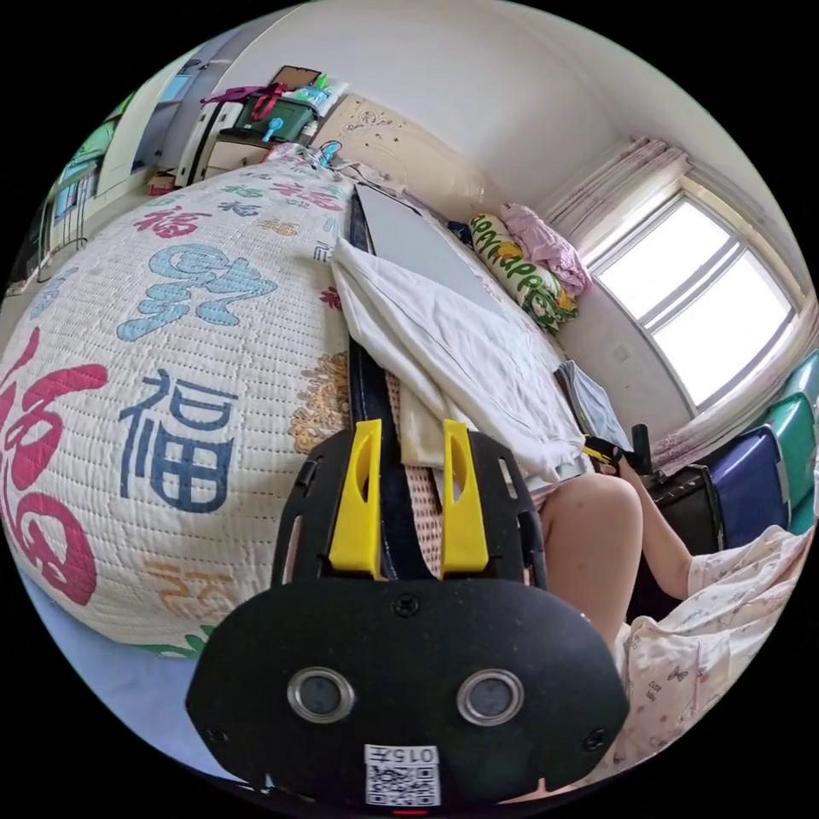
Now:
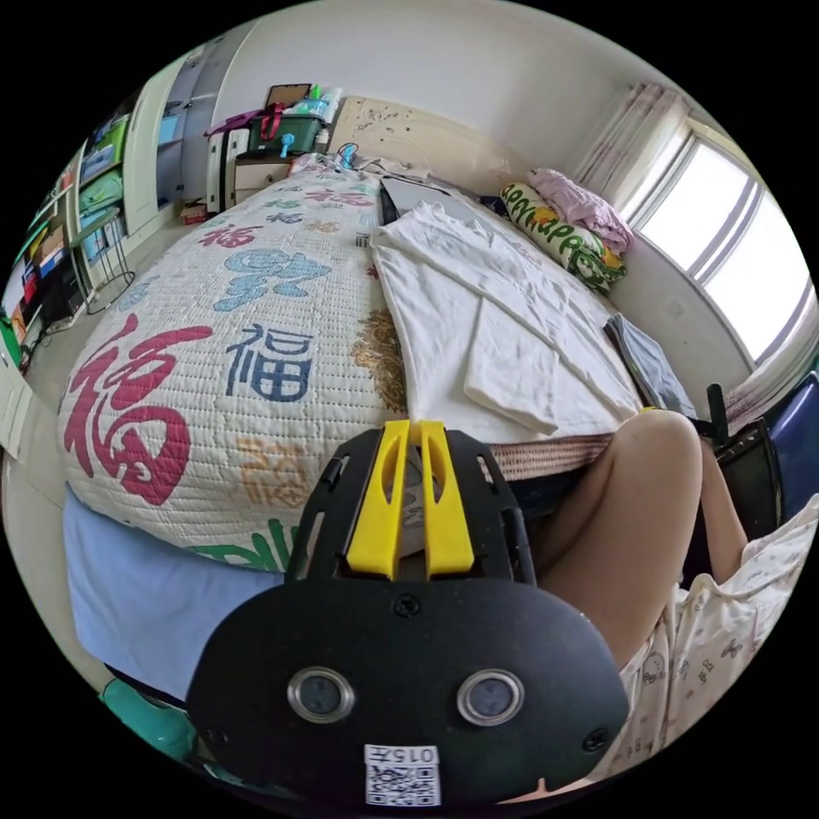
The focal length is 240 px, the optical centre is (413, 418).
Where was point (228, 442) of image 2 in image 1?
[135, 563]
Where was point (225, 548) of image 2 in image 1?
[160, 647]
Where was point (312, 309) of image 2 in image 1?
[241, 348]
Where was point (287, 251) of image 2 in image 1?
[229, 253]
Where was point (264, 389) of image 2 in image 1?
[168, 490]
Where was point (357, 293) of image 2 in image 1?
[305, 326]
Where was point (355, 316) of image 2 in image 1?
[298, 365]
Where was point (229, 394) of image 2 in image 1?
[125, 495]
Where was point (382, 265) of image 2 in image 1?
[344, 292]
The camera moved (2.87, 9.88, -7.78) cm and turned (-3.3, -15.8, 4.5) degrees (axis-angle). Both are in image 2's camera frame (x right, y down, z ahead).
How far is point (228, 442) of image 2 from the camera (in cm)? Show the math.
Match in image 1: (135, 563)
Lens distortion: too large to triangulate
Depth ≈ 22.4 cm
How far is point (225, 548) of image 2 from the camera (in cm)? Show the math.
Match in image 1: (160, 647)
Lens distortion: too large to triangulate
Depth ≈ 25.4 cm
